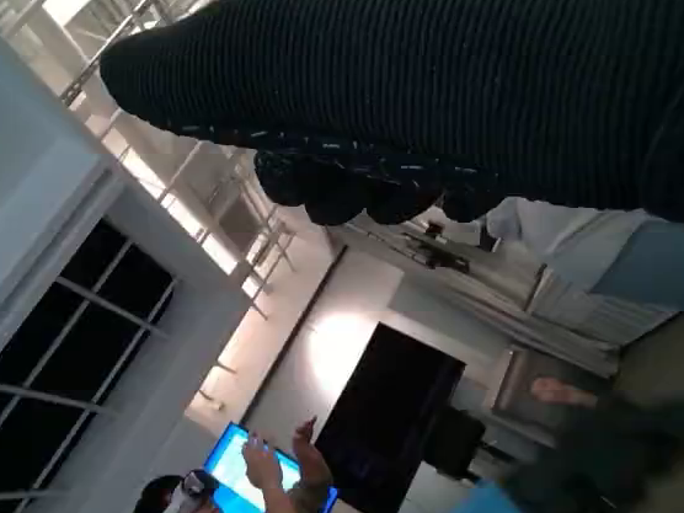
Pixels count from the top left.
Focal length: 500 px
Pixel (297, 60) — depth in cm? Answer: 7.1 cm
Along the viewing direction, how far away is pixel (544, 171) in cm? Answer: 6.5 cm
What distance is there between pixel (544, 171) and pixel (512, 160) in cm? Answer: 0.4 cm
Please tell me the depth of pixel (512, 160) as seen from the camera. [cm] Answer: 6.5 cm
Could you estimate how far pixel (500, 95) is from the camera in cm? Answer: 6.3 cm
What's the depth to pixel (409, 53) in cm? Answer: 6.6 cm
